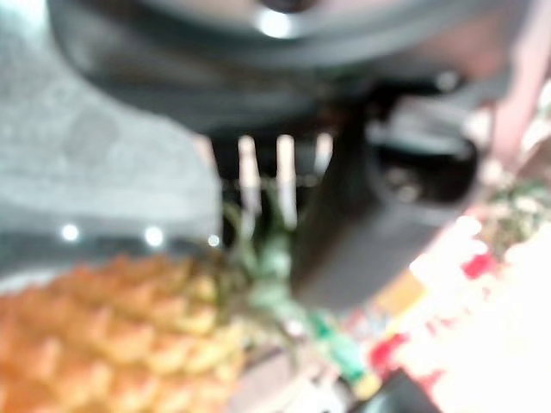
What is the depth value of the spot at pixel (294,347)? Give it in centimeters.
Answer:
Somewhere near 13.3 cm.
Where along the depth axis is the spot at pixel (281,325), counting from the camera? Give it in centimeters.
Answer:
Around 12.7 cm.
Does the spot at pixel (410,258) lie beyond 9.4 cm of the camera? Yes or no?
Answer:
no
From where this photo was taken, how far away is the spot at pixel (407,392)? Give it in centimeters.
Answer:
It's 124.4 cm away.
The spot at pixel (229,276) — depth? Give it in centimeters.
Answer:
It's about 13.9 cm away.
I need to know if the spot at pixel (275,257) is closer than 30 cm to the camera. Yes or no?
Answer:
yes
